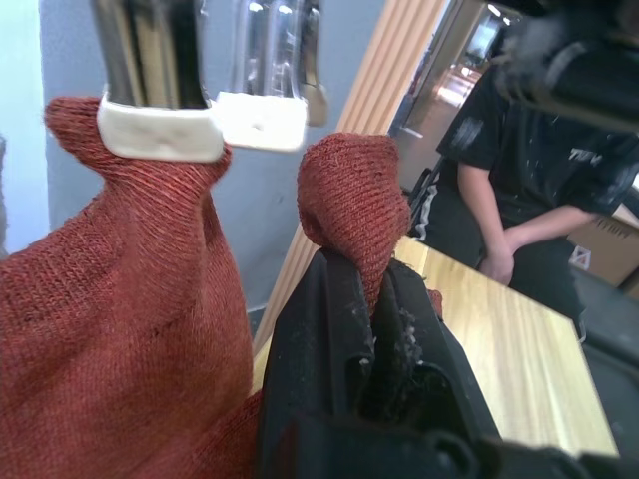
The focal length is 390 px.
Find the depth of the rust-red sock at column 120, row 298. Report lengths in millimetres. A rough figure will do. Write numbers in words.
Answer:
Eighty-one millimetres.
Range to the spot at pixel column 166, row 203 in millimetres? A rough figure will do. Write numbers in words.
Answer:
Seventy-four millimetres.
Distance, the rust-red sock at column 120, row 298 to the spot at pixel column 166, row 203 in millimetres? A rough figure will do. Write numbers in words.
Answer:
Twenty-four millimetres.
